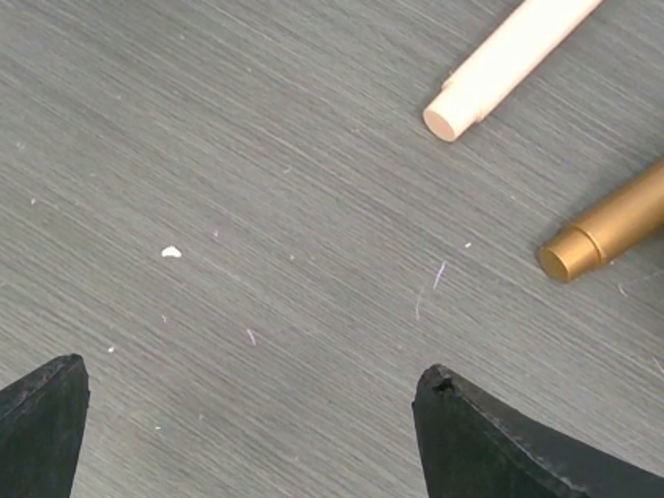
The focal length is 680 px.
<question>Compute the depth of the surface at 380,52 in camera coordinates. No need to be exact. Don't use digits.</question>
<answer>Forty-three centimetres.</answer>
<question>Work out how far the surface at 516,65 is from the camera's viewpoint. No need to be exact. Don't use digits.</question>
<answer>Forty-one centimetres.</answer>
<question>Need to know if the surface at 436,413 is further from the camera than the surface at 401,331. Yes or no?</question>
<answer>No.</answer>
<question>does the surface at 153,371 sit further than 25 centimetres away from the lens
Yes or no?</question>
<answer>Yes.</answer>
<question>what is distance of the surface at 464,254 to the camera
No need to be exact. Don't use digits.</question>
<answer>Forty-one centimetres.</answer>
<question>Q: distance between the surface at 401,331 and the surface at 516,65? No need to be exact. Don't use digits.</question>
<answer>Seventeen centimetres.</answer>
<question>Taking depth into account, what's the distance between the surface at 436,413 and the surface at 380,52? No need to be exact. Don't use digits.</question>
<answer>Thirty-three centimetres.</answer>
<question>how far between the surface at 464,254 and the surface at 224,473
No need to be exact. Don't use digits.</question>
<answer>Eighteen centimetres.</answer>
